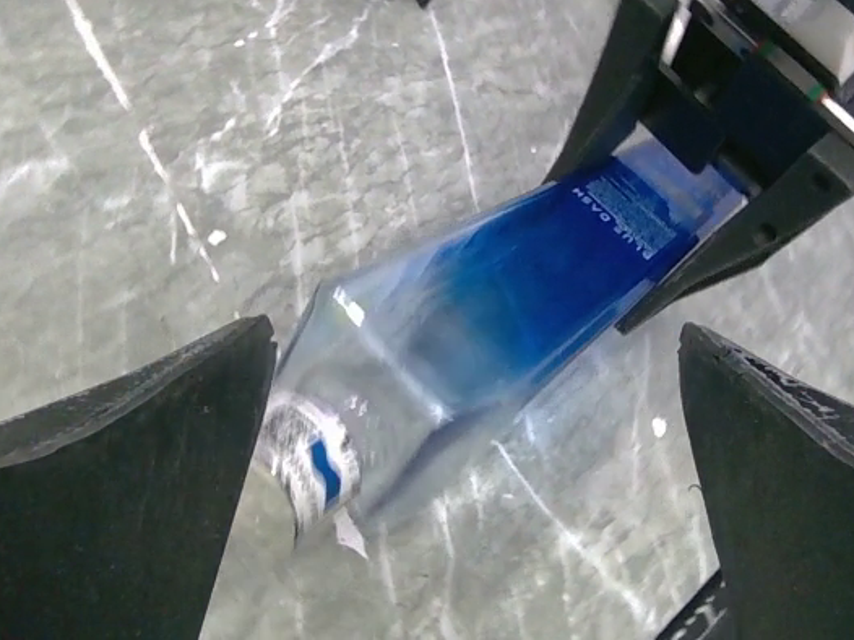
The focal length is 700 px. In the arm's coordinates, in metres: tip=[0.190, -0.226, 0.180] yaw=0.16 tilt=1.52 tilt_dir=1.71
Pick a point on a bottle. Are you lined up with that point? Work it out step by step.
Bottle: pixel (435, 335)
Where the gripper would land if lowered vertically: (413, 396)
Offset right in the image ≈ 0.006 m
Offset up in the image ≈ 0.020 m
Image right, in the arm's axes = (cos(yaw), sin(yaw)) = (cos(0.16), sin(0.16)) = (0.987, 0.159)
Image up, in the arm's axes = (-sin(yaw), cos(yaw)) = (-0.159, 0.987)
Move = offset right × image right + offset up × image up = 0.006 × (0.987, 0.159) + 0.020 × (-0.159, 0.987) = (0.003, 0.021) m
Target = tip + move = (0.190, -0.226) + (0.003, 0.021) = (0.193, -0.205) m
Distance to move = √(0.003² + 0.021²) = 0.021 m
Lined up (within 0.02 m)? 0.021 ≥ 0.02, so no
